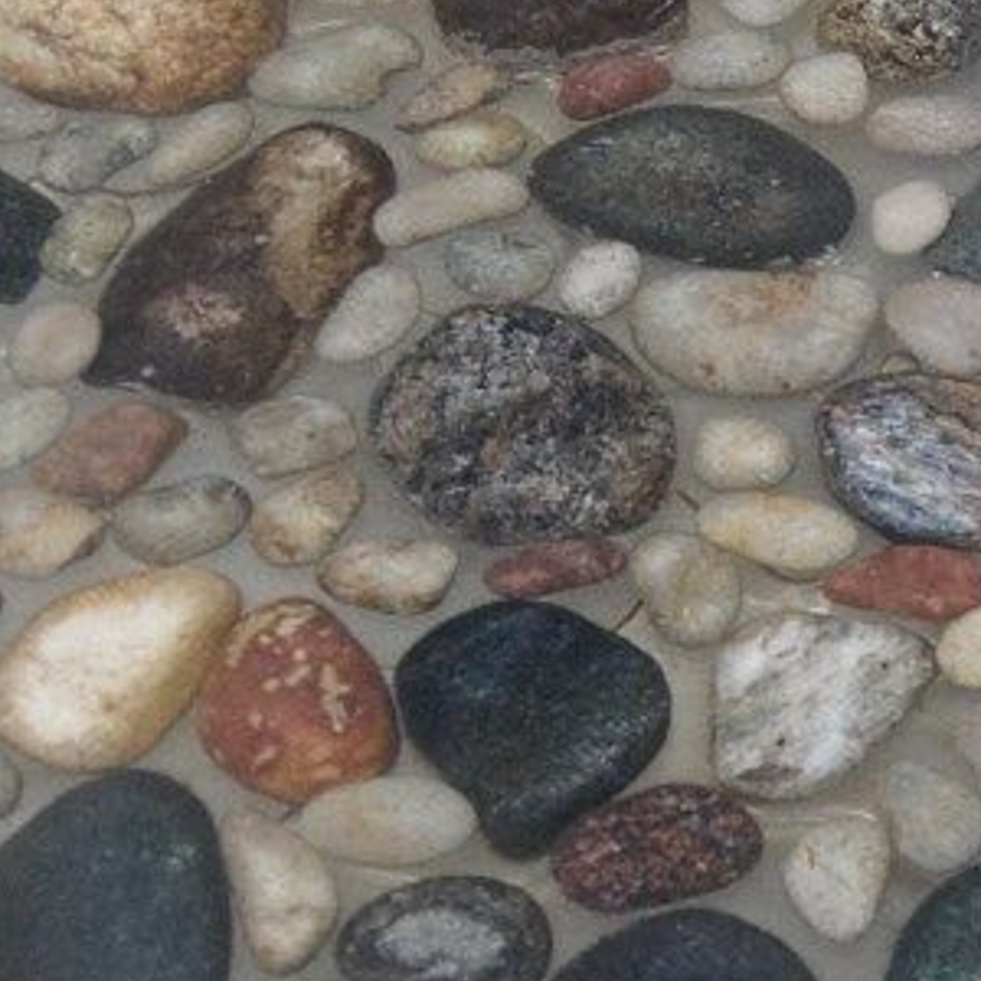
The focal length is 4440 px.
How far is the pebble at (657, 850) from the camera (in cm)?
83.9
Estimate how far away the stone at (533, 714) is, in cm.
87.9
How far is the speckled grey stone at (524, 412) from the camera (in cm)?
102.6
